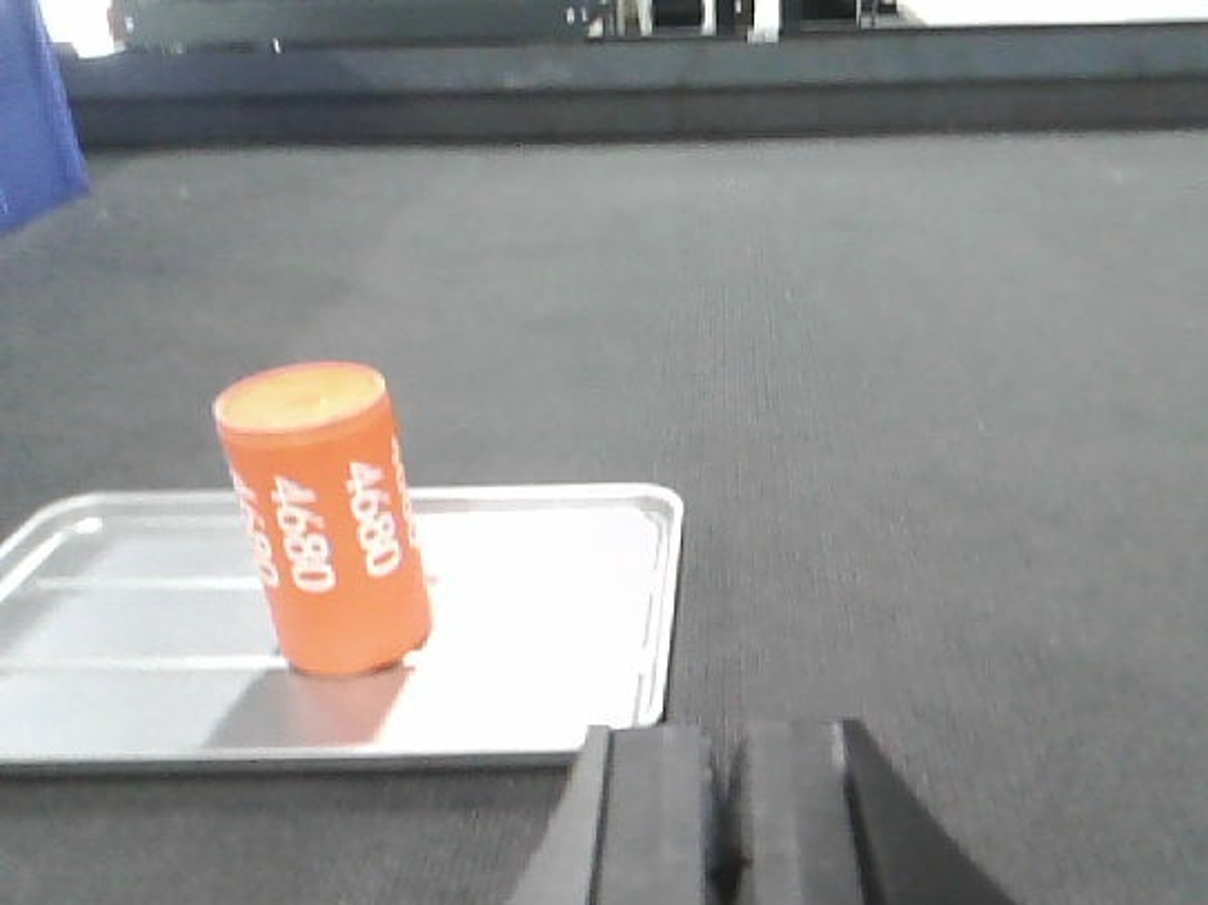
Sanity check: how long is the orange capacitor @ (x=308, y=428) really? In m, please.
0.093m
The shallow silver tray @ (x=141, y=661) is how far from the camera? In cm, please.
34.1cm
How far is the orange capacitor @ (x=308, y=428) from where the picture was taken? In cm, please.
30.3cm
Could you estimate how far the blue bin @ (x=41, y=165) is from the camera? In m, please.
0.790m
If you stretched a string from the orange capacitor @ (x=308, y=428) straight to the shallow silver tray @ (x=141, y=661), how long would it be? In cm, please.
10.3cm
